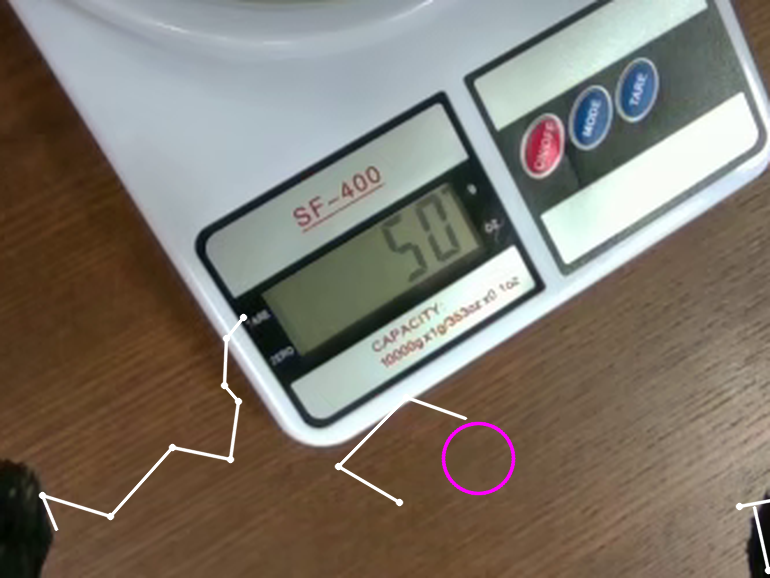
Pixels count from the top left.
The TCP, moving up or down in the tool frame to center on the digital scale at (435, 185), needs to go 8 mm up.
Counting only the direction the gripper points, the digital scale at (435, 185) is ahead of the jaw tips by 98 mm.
